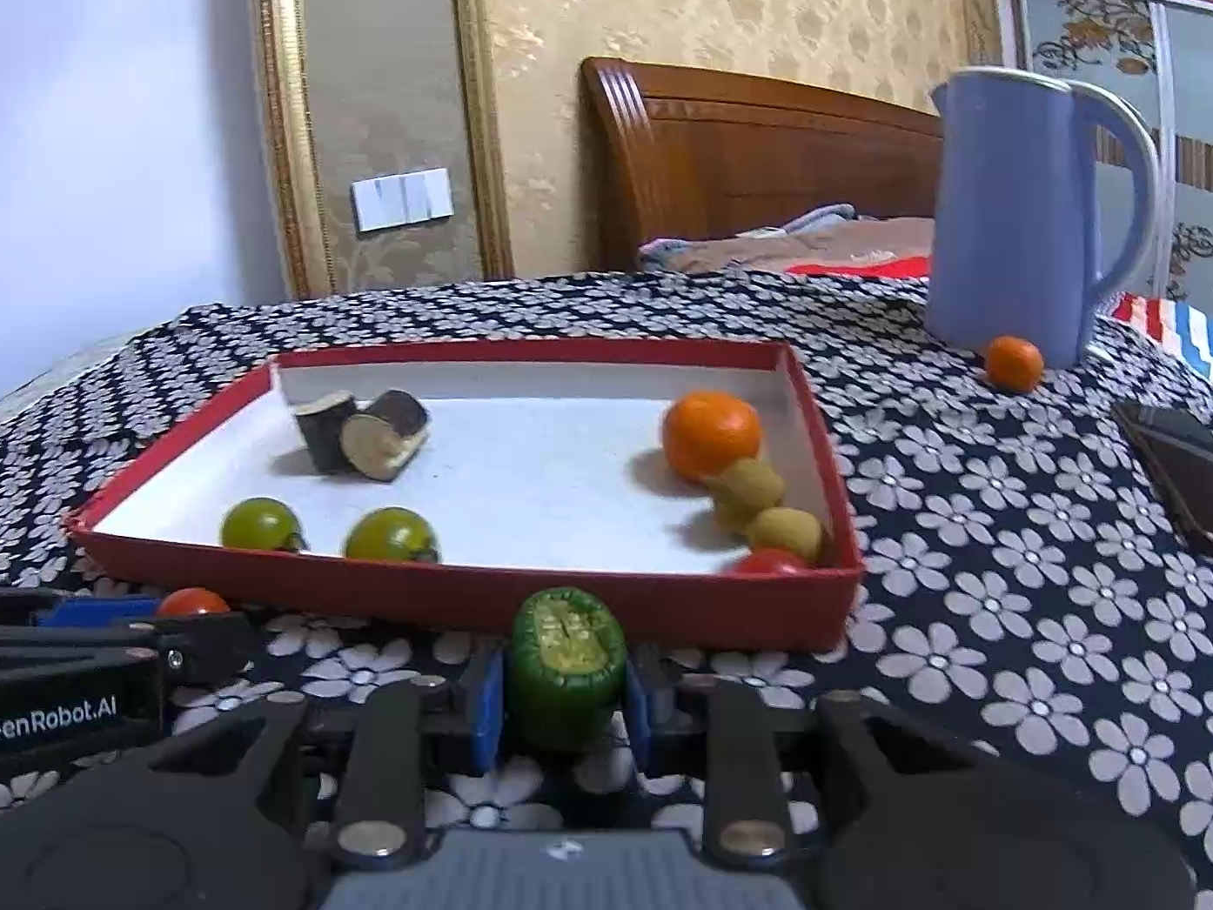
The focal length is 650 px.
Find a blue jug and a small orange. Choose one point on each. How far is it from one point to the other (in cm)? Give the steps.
Blue jug: at (1014, 267), depth ≈ 38.1 cm
Small orange: at (709, 428), depth ≈ 26.5 cm
Difference in the image plane ≈ 31.6 cm
Depth difference = 38.1 - 26.5 = 11.6 cm
Straight-line distance = √(difference in the image plane² + depth difference²) = √(31.6² + 11.6²) = 33.7 cm
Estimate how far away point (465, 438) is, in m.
0.34
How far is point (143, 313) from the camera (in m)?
0.93
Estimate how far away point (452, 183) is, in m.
1.08
